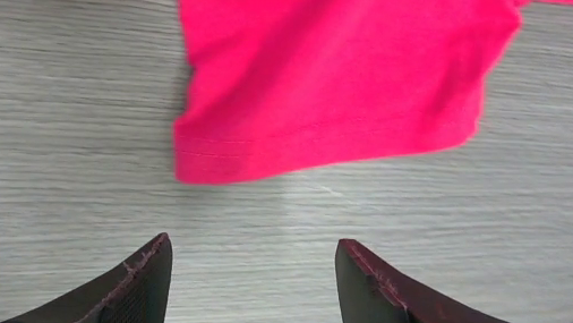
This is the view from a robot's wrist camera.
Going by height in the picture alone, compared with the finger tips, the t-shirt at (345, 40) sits higher.
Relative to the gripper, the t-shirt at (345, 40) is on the right.
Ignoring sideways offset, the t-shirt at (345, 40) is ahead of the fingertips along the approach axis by 0.091 m.
